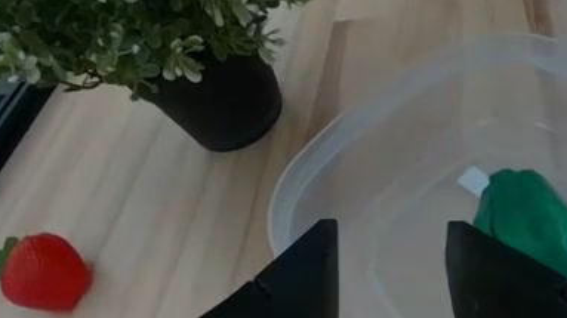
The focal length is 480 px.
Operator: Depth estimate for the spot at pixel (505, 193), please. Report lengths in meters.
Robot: 0.178
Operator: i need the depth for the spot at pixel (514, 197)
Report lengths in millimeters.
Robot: 174
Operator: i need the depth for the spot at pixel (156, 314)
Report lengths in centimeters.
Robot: 26.2
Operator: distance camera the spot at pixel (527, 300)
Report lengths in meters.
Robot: 0.064
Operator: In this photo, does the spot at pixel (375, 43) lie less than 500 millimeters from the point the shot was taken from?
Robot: yep
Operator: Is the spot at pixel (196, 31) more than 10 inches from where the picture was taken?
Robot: nope
